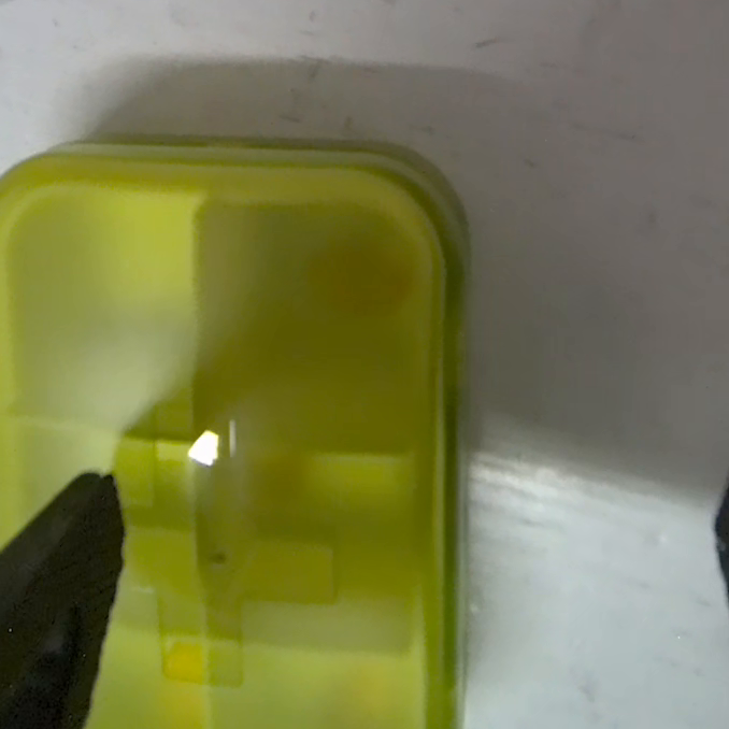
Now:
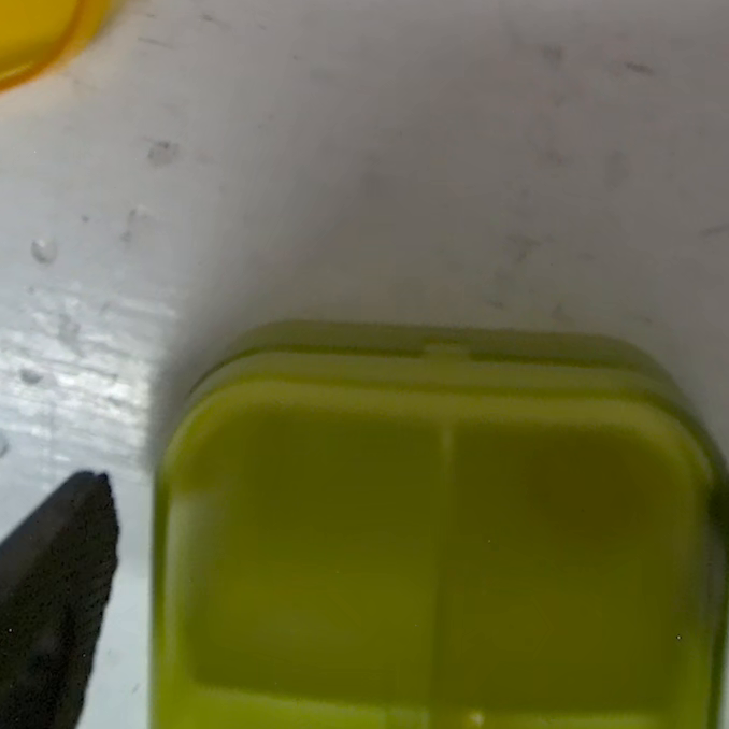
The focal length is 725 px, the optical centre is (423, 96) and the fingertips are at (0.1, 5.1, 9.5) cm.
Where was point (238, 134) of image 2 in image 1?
out of view
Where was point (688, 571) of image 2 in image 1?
[431, 332]
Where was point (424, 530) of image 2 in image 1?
[192, 291]
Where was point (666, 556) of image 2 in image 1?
[412, 318]
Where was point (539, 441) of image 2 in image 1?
[281, 207]
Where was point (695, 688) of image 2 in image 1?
[434, 435]
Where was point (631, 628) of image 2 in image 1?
[384, 381]
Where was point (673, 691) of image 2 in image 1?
[417, 438]
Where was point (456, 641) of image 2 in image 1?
[234, 386]
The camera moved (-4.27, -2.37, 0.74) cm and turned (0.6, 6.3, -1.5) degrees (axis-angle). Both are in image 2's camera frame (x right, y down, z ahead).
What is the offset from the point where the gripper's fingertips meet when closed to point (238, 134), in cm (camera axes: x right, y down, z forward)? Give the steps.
In image 1: out of view, so can't triangulate
Depth by eye ≈ 10.0 cm
Right of the camera = (x − centre x) × depth ÷ focal length = (238 − 423) × 10.0 ÷ 725 = -2.6 cm
Down from the camera = (y − centre y) × depth ÷ focal length = (134 − 96) × 10.0 ÷ 725 = 0.5 cm
From the fingertips = (right, down, depth) − fingertips = (-2.6, 0.5, 10.0) − (0.1, 5.1, 9.5) = (-2.7, -4.6, 0.5) cm
Between the fingers? no
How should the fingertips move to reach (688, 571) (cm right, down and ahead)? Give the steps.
In image 1: (431, 332)
Lens distortion: small
Corrected for the turn = (431, 332) rotated by (-0.6, -6.3, 1.5) degrees = (345, 341)
Shift in x = 345 − 688 = -343 px
Pixels from centre = 345 − 423 = -78 px
Depth = (focal length × move right − pixels from centre × move ahead) ÷ shift = (725 × (-4.27) − (-78) × 0.74) ÷ (-343) = (-3095.75 − (-57.72)) ÷ (-343) = -3038.03 ÷ (-343) = 8.9 cm
Right of the camera ≈ 3.2 cm
Down from the camera ≈ 5.4 cm
From the fingertips = (right, down, depth) − fingertips = (3.2, 5.4, 8.9) − (0.1, 5.1, 9.5) = (3.1, 0.3, -0.6) cm
Between the fingers? maybe
